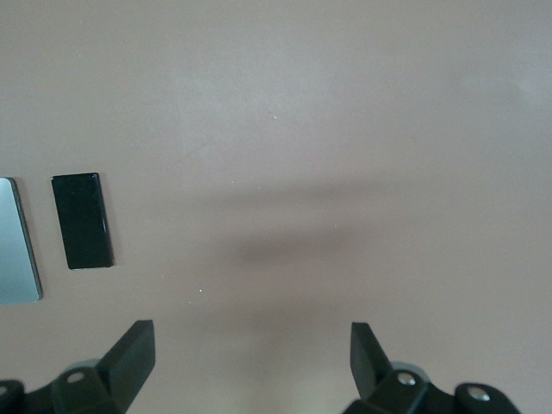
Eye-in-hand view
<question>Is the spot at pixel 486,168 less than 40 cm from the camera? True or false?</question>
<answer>False</answer>
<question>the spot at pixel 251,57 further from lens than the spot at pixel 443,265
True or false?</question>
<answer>False</answer>
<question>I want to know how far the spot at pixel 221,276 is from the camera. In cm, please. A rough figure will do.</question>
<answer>57 cm</answer>
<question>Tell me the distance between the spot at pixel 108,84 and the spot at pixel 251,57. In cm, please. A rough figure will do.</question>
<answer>22 cm</answer>
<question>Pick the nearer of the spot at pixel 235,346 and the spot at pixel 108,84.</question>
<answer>The spot at pixel 108,84</answer>
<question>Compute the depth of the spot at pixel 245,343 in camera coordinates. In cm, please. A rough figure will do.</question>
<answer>60 cm</answer>
